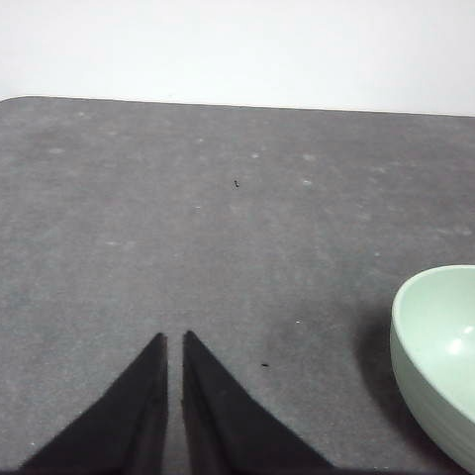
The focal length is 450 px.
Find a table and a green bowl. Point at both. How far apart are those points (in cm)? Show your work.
Table: pixel (1, 104), depth ~ 67.6 cm
Green bowl: pixel (445, 356), depth ~ 27.4 cm
Offset in the image plane ~ 50.5 cm
Depth offset = 67.6 - 27.4 = 40.2 cm
Distance = sqrt(offset in the image plane**2 + depth offset**2) = sqrt(50.5**2 + 40.2**2) = 64.5 cm
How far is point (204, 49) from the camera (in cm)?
66.1
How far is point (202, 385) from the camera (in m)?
0.09
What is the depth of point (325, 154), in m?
0.55
